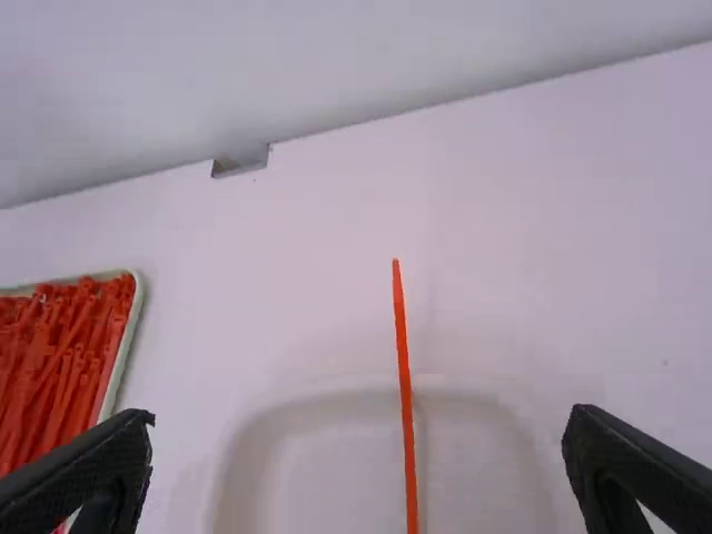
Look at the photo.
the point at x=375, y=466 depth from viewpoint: 26.6 cm
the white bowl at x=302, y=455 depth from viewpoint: 28.3 cm
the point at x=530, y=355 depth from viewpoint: 27.6 cm
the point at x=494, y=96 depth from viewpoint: 39.8 cm
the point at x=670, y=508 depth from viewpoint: 6.4 cm
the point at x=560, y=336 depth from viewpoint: 27.6 cm
